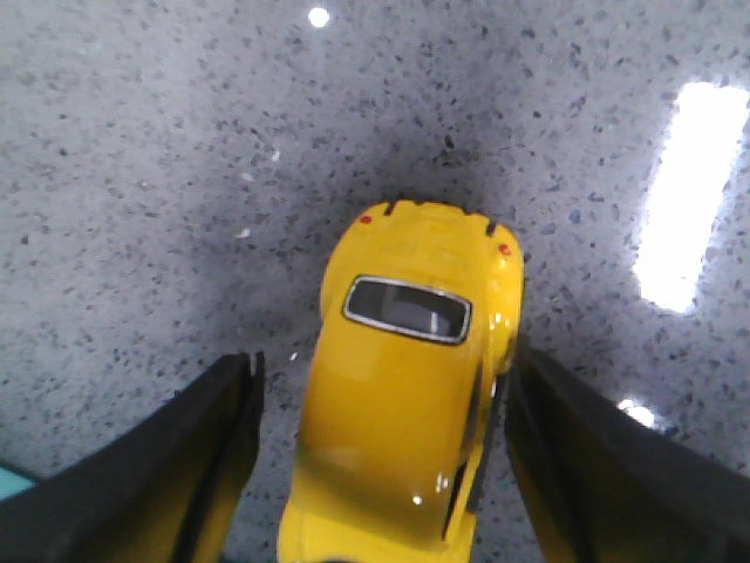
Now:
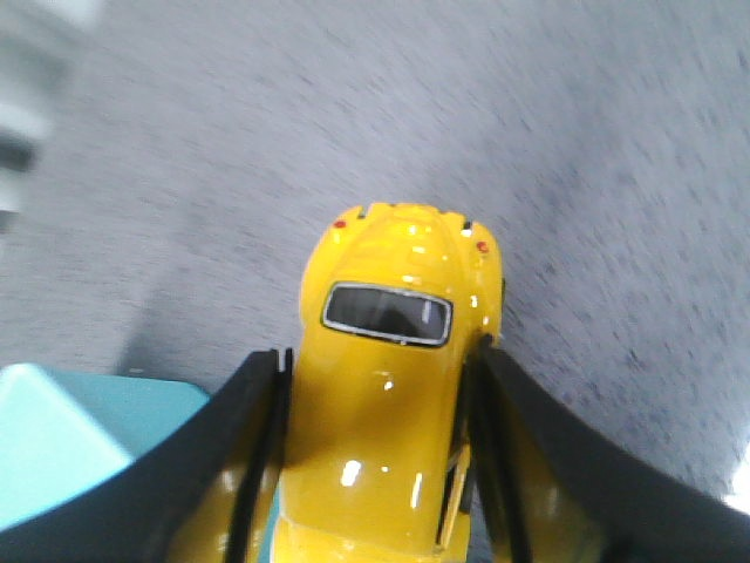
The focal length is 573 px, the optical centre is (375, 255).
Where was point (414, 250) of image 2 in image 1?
moved
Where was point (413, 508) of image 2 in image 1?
moved
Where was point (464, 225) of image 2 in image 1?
moved
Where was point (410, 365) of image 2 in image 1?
moved
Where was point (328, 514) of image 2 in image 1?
moved
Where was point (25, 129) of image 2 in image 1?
out of view
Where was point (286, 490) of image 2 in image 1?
moved
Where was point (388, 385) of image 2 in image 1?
moved
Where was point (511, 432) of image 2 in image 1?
on the gripper
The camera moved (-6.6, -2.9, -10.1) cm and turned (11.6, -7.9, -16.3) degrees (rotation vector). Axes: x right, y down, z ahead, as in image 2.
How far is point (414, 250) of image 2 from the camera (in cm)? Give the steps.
In image 1: it moved, so can't triangulate
Depth by eye ≈ 12.0 cm
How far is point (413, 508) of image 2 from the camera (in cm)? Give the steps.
In image 1: it moved, so can't triangulate
Depth by eye ≈ 10.8 cm
